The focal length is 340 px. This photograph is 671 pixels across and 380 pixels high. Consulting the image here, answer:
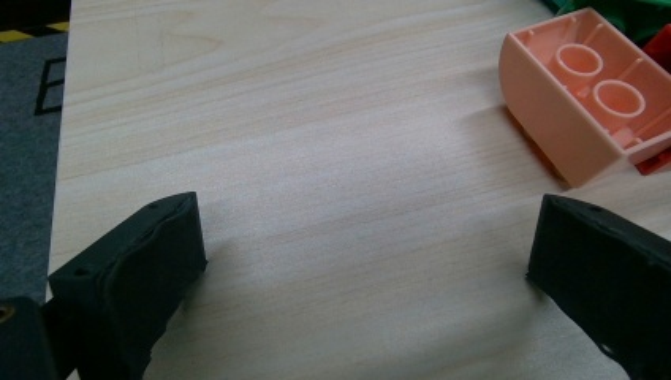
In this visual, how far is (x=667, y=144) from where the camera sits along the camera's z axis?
9.5 cm

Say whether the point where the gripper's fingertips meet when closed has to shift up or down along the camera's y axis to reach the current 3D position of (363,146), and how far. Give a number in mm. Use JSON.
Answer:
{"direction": "up", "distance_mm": 22}

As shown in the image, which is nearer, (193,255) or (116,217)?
(193,255)

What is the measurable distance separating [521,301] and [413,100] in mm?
73

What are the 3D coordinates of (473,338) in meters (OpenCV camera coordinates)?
(0.036, 0.038, 0.089)

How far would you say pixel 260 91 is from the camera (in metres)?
0.13

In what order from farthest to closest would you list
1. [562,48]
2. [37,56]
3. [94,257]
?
[37,56], [562,48], [94,257]

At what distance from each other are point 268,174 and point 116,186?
1.92 inches

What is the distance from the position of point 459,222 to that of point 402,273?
0.02 m

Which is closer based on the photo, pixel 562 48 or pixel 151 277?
pixel 151 277

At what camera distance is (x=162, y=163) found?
113 mm

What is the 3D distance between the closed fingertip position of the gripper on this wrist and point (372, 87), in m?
0.05

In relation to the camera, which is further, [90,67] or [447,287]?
[90,67]

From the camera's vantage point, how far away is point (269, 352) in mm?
88

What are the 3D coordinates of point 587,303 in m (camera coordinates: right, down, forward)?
(0.052, 0.023, 0.070)

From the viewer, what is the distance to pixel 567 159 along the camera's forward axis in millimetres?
100

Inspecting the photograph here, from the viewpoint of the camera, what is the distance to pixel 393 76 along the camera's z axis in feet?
0.42

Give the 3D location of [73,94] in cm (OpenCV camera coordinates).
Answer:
(-9.7, -3.6, 12.6)

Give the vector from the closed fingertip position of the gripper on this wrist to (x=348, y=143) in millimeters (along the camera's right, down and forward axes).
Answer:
(-5, -23, 2)

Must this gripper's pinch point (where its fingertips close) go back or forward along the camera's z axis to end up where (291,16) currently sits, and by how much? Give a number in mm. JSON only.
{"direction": "forward", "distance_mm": 31}

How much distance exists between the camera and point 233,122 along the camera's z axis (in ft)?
0.39

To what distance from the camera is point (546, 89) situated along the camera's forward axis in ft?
0.32

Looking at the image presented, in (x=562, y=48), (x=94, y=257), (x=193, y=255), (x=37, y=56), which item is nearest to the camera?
(x=94, y=257)

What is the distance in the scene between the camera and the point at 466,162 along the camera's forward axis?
112 millimetres

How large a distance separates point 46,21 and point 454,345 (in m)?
1.44

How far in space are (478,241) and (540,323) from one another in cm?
2.6

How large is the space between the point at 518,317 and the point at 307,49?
11.6 centimetres
